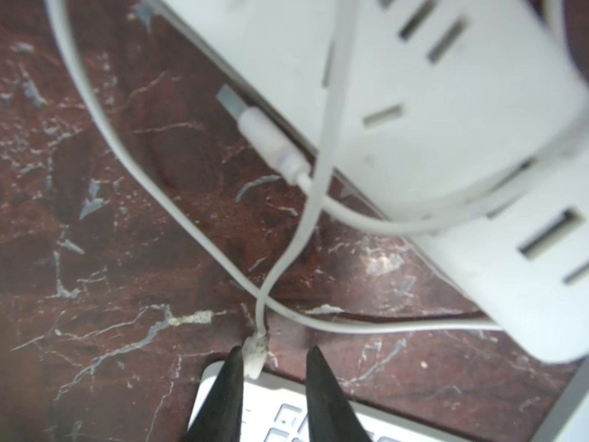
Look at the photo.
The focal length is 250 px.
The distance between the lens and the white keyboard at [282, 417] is 11.1 centimeters.
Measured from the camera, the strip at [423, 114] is 5.1 centimeters away.
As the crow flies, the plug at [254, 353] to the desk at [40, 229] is 9.4 centimeters.
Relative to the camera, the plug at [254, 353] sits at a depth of 9.9 centimeters.
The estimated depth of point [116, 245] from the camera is 8.8 centimeters.
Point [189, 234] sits 8.7 centimeters from the camera.
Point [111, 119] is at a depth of 7.4 centimeters.
